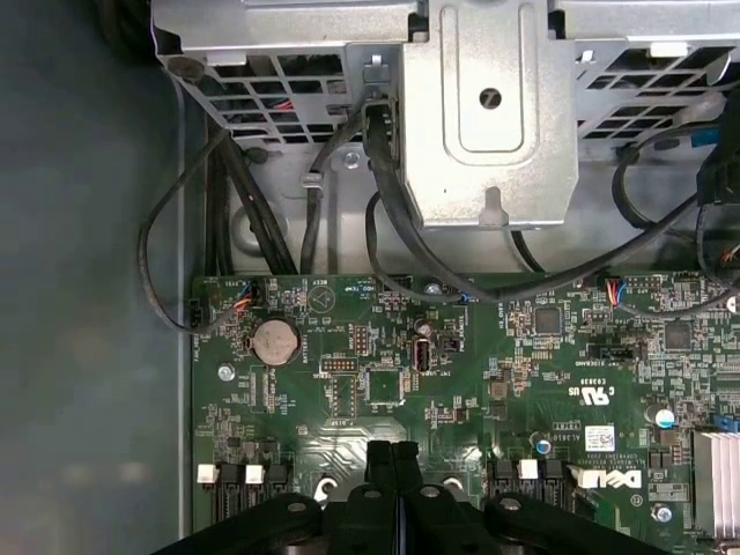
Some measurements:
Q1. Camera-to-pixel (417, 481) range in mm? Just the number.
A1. 124

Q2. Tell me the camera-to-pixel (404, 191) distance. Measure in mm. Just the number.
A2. 135

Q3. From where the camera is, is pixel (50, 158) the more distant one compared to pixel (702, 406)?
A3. no

